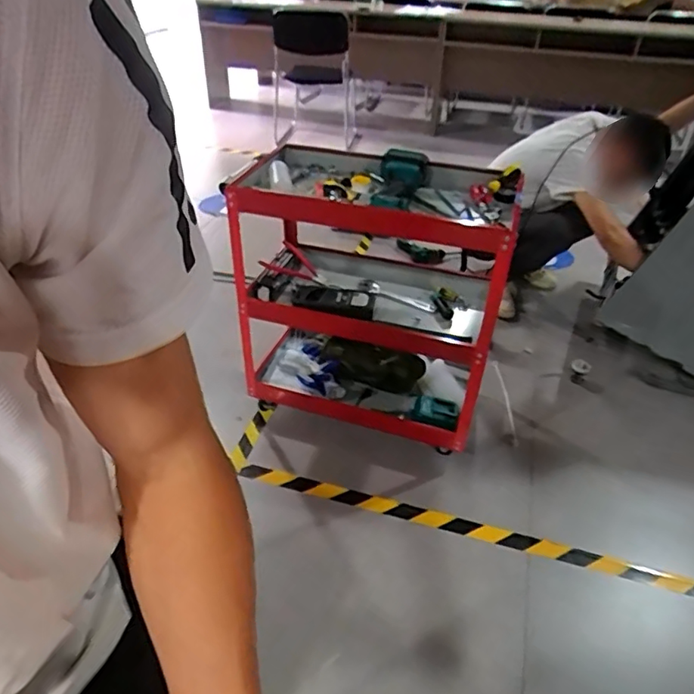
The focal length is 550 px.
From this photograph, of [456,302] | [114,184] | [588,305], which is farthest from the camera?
[588,305]

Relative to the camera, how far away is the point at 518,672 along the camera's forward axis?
109.3 centimetres

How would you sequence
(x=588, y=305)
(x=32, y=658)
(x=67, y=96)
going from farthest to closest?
(x=588, y=305), (x=32, y=658), (x=67, y=96)

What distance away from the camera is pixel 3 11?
6.01 inches

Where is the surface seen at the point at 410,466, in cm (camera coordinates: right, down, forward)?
(17.5, 32.6, 151.1)

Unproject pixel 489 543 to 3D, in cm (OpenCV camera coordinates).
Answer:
(34.3, 47.4, 132.9)

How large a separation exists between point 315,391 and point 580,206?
994 millimetres

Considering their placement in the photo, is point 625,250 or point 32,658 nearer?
point 32,658

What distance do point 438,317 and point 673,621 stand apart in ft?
2.838

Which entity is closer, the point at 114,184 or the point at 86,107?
the point at 86,107

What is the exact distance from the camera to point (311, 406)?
5.264 feet

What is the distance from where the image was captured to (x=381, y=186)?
136.6 centimetres

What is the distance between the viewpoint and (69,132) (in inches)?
6.98

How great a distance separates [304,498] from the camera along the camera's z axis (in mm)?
1432

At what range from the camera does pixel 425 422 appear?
1490mm

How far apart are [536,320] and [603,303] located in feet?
1.006

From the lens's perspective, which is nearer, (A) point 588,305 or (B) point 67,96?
(B) point 67,96

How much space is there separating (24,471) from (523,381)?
1.736m

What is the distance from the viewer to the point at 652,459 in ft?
5.030

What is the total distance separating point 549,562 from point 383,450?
496 millimetres

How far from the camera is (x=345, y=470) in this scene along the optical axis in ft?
4.935

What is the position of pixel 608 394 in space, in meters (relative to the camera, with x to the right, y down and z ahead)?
(0.821, 0.149, 1.737)

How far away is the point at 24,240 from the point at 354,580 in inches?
47.83
